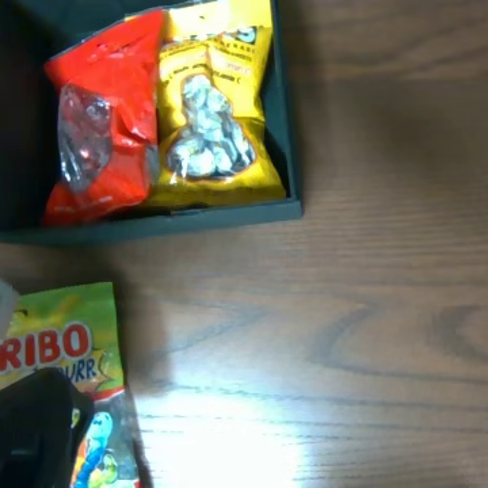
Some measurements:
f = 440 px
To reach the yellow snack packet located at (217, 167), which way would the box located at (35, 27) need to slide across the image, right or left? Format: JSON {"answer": "right"}
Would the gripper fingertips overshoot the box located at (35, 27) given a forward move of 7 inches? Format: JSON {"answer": false}
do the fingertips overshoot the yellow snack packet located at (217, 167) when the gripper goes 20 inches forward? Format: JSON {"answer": true}
